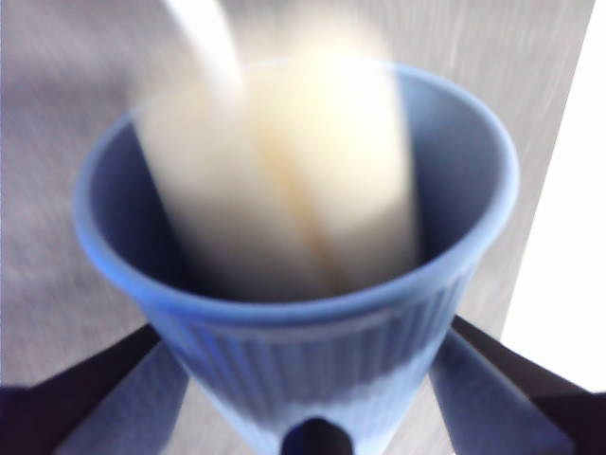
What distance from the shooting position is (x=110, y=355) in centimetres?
9.2

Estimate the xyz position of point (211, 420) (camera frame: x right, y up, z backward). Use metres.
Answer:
(-0.061, -0.120, -0.264)

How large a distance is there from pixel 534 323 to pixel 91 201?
806 mm

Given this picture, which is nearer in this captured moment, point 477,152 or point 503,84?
point 477,152

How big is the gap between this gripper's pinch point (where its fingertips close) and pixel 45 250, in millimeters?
104

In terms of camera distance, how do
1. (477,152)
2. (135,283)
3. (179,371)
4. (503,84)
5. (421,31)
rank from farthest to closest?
(503,84) → (421,31) → (179,371) → (477,152) → (135,283)

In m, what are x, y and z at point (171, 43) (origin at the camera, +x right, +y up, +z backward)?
(-0.055, 0.072, -0.170)

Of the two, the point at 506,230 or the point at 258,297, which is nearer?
the point at 258,297

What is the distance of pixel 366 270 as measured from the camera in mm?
126

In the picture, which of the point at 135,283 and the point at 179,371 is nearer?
the point at 135,283

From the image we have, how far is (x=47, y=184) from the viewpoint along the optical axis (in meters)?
0.154

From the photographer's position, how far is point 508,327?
0.771 meters

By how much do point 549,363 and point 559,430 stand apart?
0.791 metres

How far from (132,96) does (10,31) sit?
4.3cm

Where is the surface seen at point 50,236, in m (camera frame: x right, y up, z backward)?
(-0.097, -0.004, -0.161)

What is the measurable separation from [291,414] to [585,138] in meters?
0.682

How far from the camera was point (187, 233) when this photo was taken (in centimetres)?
11.4

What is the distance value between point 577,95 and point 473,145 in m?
0.643

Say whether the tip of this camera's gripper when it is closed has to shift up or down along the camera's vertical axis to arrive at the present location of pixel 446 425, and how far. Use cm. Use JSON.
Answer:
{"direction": "down", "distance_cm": 2.7}

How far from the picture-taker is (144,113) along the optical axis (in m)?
0.092

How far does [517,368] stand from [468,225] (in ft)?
0.104

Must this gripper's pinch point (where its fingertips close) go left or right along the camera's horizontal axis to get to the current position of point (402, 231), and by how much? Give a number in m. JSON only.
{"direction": "right", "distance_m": 0.026}

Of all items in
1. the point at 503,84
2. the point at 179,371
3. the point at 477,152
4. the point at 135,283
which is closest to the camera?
the point at 135,283

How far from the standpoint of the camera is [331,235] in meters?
0.124

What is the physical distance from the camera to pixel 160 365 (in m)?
0.101

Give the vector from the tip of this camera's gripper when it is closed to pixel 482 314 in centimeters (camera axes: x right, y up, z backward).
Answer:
(26.2, -10.8, -51.8)

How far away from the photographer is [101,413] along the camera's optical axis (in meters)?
0.078
